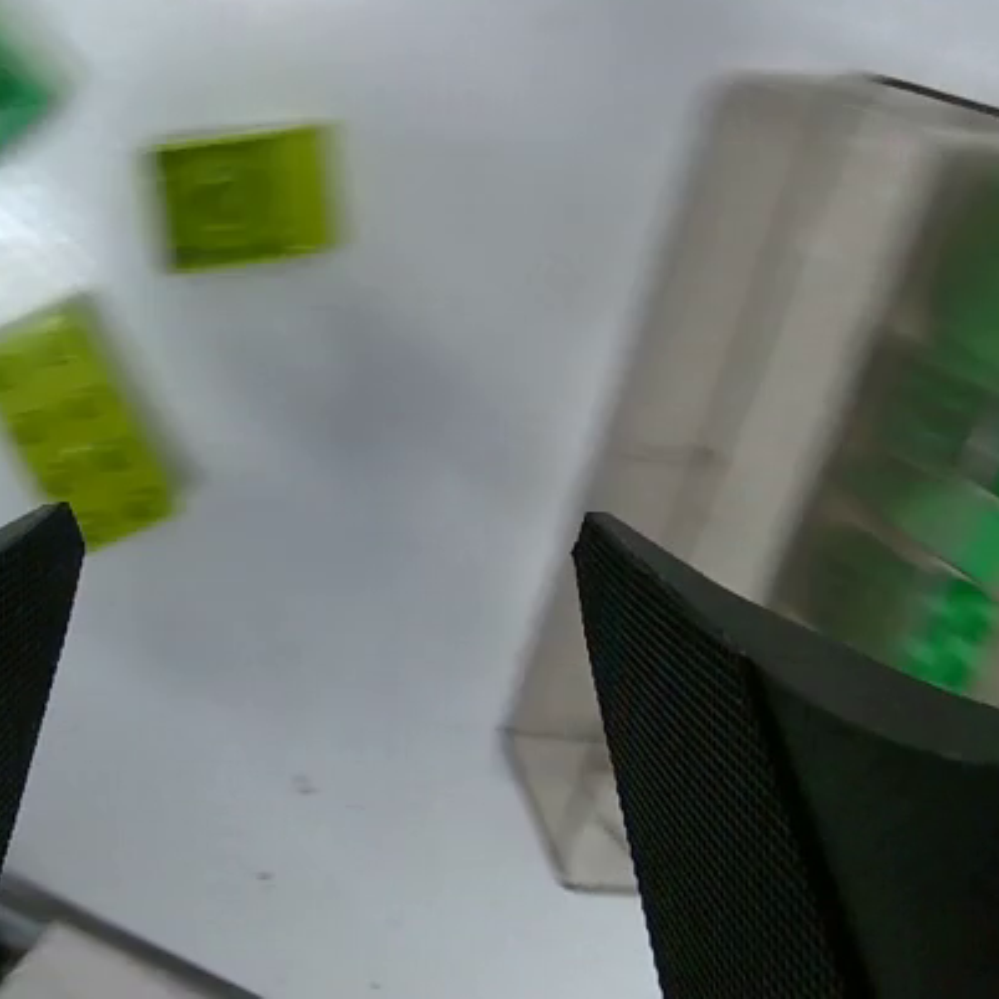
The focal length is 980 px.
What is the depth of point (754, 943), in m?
0.083
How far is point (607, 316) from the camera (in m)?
0.285
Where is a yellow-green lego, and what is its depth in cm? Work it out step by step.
Pixel: (48, 376)
Endpoints: (22, 322), (124, 534)
Size in the image = sqrt((124 - 22)**2 + (534 - 322)**2) = 235 px
Actual size ~ 6.3 cm
Depth = focal length * actual size / size in the image = 980 * 6.3 / 235 = 26.3 cm
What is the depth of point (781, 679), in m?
0.084
